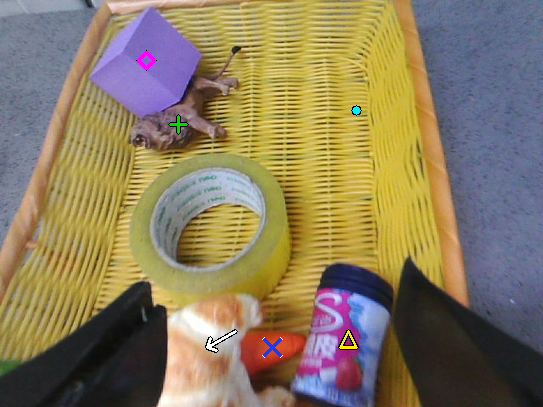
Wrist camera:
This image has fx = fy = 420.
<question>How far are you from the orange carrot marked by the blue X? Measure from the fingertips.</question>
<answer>16.3 centimeters</answer>
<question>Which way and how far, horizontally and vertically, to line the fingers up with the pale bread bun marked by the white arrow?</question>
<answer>3.5 centimeters to the left, 7.8 centimeters down</answer>
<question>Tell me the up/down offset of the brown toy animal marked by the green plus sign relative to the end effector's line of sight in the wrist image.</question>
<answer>0.2 centimeters up</answer>
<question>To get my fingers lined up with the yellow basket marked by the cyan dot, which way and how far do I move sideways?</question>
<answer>7.4 centimeters to the right</answer>
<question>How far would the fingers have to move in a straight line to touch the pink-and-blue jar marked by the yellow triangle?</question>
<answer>14.1 centimeters</answer>
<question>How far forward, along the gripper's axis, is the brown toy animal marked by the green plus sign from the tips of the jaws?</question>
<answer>25.2 centimeters</answer>
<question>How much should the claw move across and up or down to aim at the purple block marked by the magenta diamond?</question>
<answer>10.3 centimeters to the left, 5.3 centimeters up</answer>
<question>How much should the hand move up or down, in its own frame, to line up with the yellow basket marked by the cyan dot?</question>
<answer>0.9 centimeters up</answer>
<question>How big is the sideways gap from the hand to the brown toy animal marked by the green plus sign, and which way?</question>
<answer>8.1 centimeters to the left</answer>
